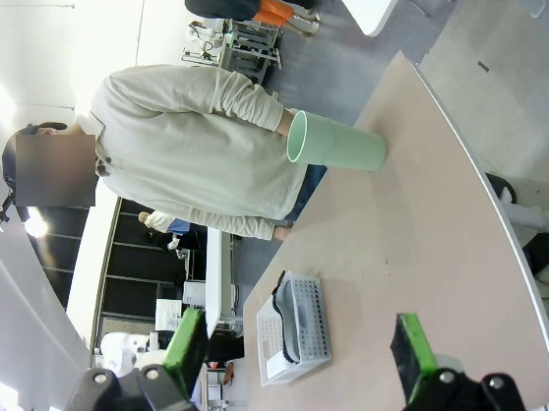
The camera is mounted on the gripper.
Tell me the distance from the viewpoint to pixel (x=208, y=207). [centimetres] 103.1 centimetres.
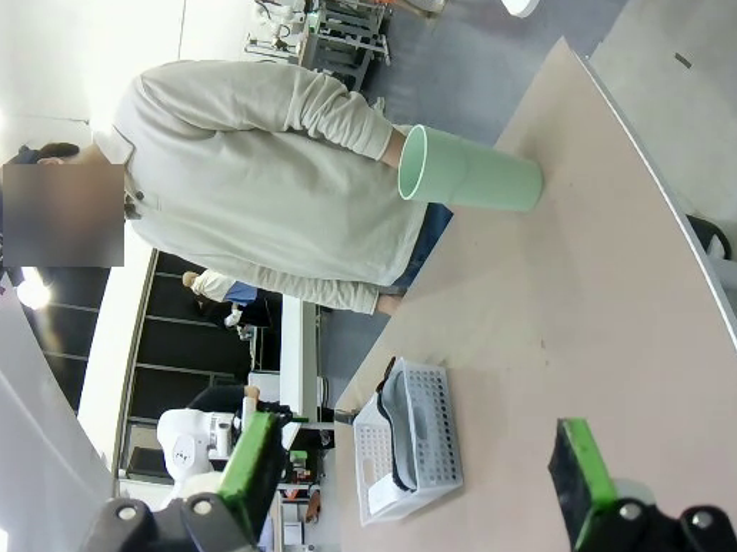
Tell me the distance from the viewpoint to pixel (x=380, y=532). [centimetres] 96.3 centimetres.
